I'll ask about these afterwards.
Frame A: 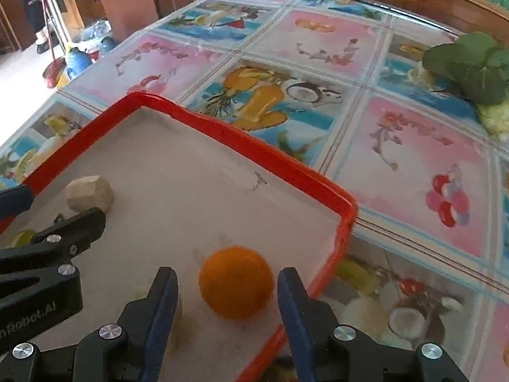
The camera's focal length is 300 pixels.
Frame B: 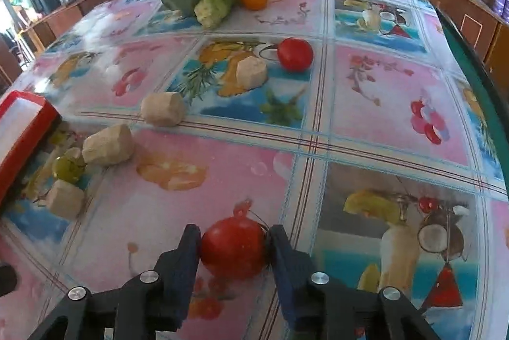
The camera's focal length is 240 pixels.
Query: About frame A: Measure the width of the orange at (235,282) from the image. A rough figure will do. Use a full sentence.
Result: Measured across, the orange at (235,282) comes to 4 cm.
